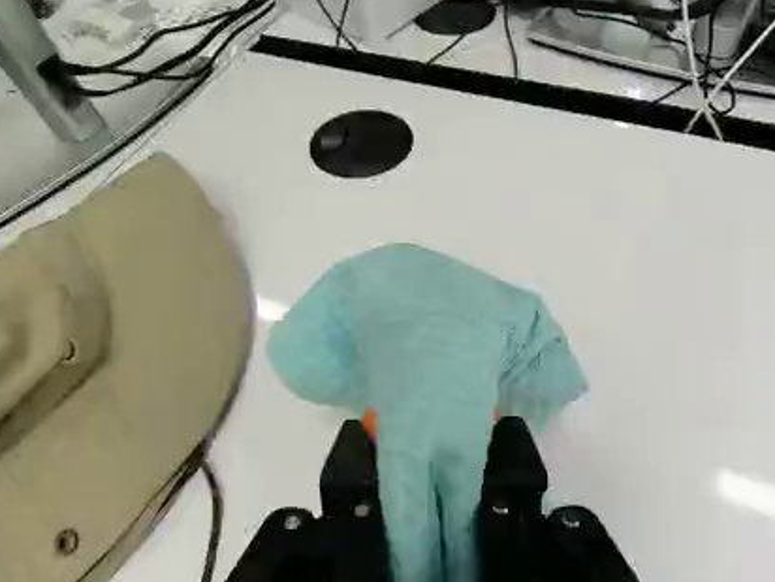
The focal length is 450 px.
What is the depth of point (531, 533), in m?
0.124
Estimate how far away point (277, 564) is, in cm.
11.2
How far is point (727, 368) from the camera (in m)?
0.258
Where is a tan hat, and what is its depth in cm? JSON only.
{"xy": [36, 400], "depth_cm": 22.5}
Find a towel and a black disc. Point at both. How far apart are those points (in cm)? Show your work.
Towel: pixel (407, 334), depth ≈ 15.1 cm
Black disc: pixel (365, 142), depth ≈ 37.3 cm
Difference across the image ≈ 16.3 cm
Depth difference = 37.3 - 15.1 = 22.2 cm
Straight-line distance = √(difference across the image² + depth difference²) = √(16.3² + 22.2²) = 27.5 cm
